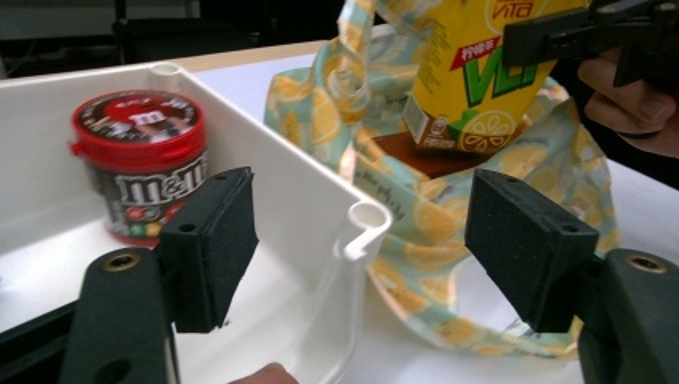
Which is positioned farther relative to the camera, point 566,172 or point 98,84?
point 566,172

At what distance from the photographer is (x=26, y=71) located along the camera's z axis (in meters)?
1.523

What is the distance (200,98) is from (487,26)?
0.579 ft

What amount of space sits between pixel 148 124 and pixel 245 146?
5.2 centimetres

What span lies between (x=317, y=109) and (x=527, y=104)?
13.9 cm

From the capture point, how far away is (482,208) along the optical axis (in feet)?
0.328

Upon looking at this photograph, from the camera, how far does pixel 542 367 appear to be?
204mm

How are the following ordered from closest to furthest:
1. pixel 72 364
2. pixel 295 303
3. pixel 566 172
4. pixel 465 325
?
pixel 72 364 → pixel 465 325 → pixel 295 303 → pixel 566 172

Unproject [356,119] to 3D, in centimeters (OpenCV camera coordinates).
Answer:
(1.1, -4.9, 23.4)

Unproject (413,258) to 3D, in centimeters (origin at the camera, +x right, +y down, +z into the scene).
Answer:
(4.6, 4.1, 21.3)

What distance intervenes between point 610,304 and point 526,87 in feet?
0.618

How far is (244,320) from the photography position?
190 mm

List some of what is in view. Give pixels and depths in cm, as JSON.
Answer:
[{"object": "small red-lidded tub", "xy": [141, 164], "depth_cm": 17.5}]

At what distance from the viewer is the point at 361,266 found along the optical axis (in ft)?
0.450

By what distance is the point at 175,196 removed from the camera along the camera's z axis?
0.639ft

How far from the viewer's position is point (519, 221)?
84mm

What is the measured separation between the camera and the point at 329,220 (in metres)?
0.178

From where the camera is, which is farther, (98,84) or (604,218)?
(604,218)
